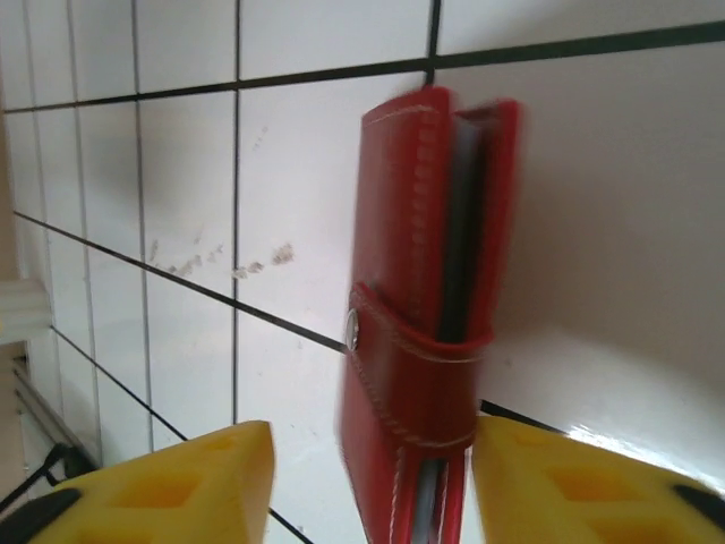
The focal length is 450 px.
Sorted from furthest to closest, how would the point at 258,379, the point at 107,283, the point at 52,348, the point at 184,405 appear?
1. the point at 52,348
2. the point at 107,283
3. the point at 184,405
4. the point at 258,379

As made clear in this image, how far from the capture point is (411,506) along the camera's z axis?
84 millimetres

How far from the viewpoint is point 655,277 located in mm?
103

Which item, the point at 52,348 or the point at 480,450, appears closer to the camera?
the point at 480,450

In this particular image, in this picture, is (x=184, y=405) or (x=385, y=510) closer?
(x=385, y=510)

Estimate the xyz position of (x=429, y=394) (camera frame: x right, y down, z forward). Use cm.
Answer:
(1.2, 2.1, 7.9)

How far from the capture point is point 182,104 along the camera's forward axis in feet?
0.740

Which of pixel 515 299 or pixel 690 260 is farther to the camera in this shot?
pixel 515 299

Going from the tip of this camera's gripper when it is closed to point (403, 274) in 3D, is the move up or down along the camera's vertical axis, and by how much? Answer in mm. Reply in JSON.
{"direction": "up", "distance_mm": 35}

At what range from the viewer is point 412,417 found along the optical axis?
0.081 meters

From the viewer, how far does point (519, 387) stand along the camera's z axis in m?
0.128

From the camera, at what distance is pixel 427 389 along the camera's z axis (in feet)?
0.260

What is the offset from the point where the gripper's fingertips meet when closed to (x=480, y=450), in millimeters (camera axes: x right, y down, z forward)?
(21, -1, -8)

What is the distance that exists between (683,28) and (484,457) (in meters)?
0.098

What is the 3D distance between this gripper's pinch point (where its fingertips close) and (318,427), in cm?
10.2

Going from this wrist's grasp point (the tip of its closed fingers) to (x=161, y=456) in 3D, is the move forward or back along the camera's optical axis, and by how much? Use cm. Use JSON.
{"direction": "back", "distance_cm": 2.0}

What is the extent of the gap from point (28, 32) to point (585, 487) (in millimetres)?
486

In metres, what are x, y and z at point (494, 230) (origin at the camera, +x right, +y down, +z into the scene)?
(0.023, -0.008, 0.078)

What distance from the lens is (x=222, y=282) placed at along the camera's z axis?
0.730 feet

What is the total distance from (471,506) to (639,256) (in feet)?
0.303

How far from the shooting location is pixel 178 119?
0.757 feet

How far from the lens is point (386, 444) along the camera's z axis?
0.087m

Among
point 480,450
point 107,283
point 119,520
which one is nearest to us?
point 119,520

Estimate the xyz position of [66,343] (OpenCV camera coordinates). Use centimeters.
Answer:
(-27.3, 6.2, 41.0)

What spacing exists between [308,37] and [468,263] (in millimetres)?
127

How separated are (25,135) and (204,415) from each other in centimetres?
34.3

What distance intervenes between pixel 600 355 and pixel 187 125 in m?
0.211
